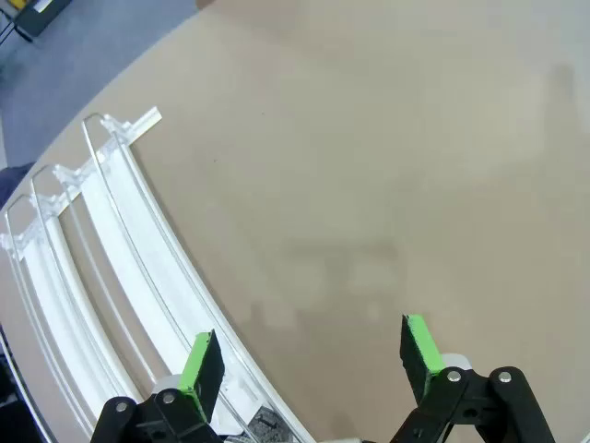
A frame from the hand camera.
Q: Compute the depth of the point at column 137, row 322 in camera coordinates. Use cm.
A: 25.5cm
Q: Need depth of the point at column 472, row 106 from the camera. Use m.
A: 0.242m
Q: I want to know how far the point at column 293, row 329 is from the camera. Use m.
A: 0.241m
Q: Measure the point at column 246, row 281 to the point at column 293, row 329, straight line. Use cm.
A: 5.0cm
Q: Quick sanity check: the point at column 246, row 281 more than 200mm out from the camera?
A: yes
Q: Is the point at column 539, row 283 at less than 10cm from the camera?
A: no
